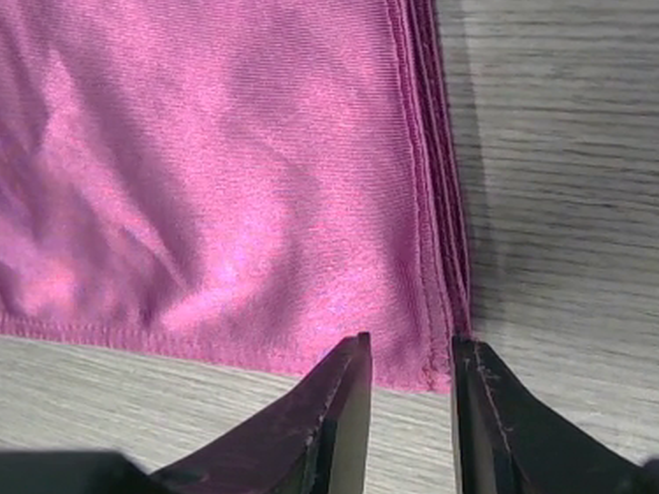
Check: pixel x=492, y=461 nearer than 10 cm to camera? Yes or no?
yes
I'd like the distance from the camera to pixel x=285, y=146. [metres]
Estimated at 0.158 m.
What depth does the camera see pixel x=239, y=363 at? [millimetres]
Estimated at 201 mm.
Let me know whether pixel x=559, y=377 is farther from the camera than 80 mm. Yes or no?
yes
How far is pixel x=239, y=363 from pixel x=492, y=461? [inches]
5.1 in or so.
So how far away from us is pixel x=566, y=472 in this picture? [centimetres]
Approximately 7.3 cm.
